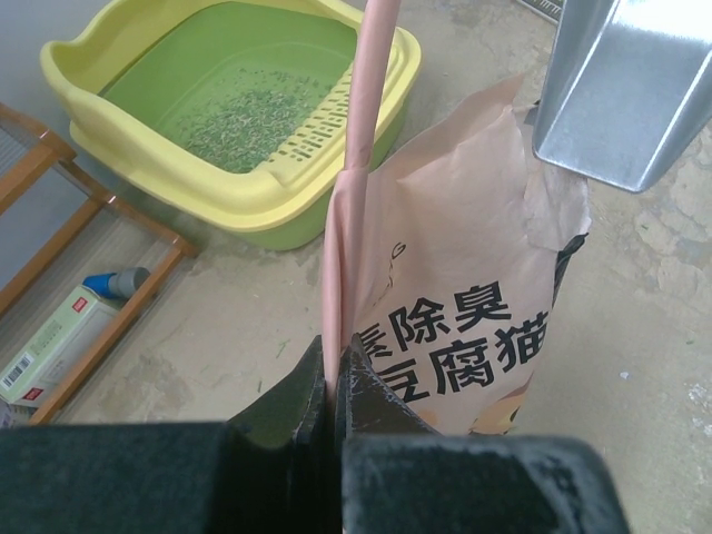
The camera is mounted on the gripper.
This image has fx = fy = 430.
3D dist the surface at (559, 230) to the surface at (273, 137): 0.418 metres
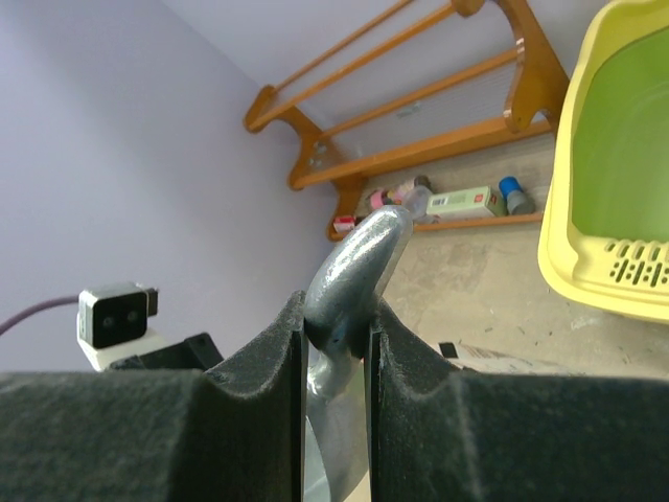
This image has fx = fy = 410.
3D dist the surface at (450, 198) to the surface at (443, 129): 0.126 metres
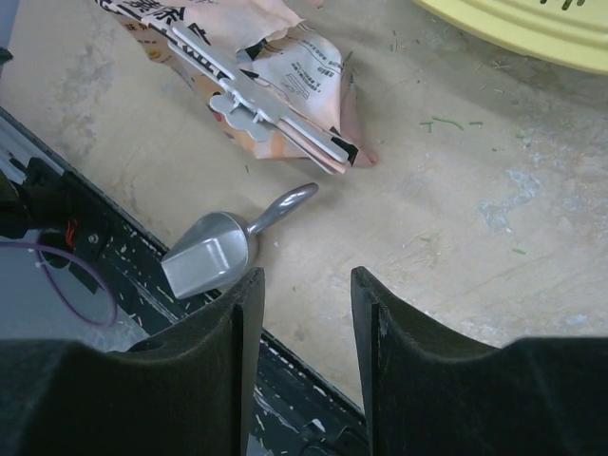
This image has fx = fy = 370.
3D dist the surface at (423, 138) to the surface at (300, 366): 0.284 metres
